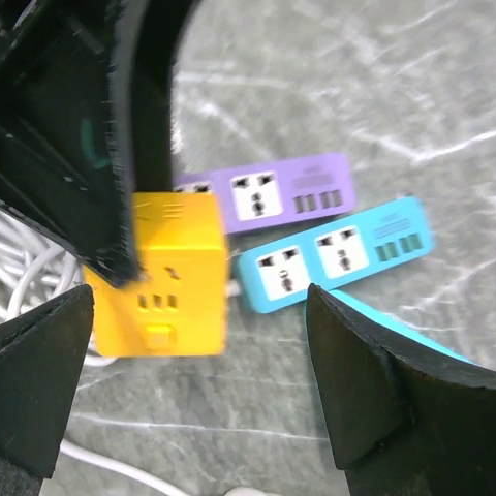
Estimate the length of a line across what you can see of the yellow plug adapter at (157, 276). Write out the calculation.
True size: about 7.9 cm
Edges: (157, 192), (157, 355)
Size in the image = 355 - 192 = 163 px
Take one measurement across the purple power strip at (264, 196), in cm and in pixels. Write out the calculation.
True size: about 4.8 cm
Edges: (260, 164), (269, 226)
Size in the image = sqrt((269 - 260)^2 + (226 - 164)^2) = 63 px
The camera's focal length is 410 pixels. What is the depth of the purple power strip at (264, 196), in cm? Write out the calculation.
Depth = focal length * true size / size in the image = 410 * 4.8 / 63 = 31.2 cm
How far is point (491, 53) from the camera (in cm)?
38.6
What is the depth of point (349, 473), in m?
0.101
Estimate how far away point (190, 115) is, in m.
0.336
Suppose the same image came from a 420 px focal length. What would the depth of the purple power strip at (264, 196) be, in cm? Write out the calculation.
Depth = focal length * true size / size in the image = 420 * 4.8 / 63 = 32.0 cm
